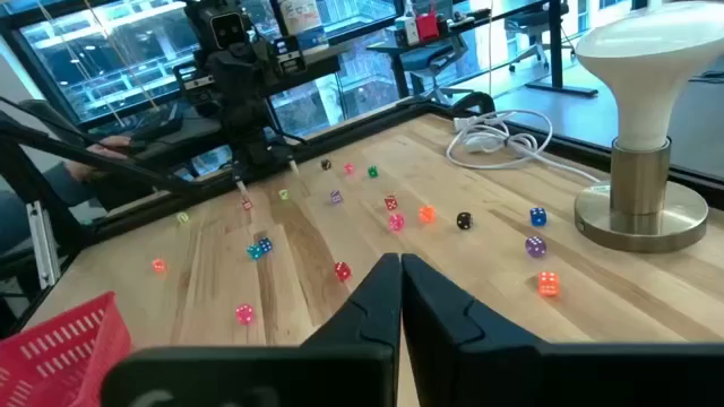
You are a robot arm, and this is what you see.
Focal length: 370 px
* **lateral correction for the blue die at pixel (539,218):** right
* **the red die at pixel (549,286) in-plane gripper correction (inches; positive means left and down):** -5.3, +4.5
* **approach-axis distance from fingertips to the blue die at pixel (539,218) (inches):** 9.7
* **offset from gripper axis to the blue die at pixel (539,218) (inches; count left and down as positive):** -6.3, +3.5
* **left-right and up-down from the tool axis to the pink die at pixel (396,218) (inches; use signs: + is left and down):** -0.8, +4.7
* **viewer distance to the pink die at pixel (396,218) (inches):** 17.7
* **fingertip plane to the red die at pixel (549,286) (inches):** 6.3
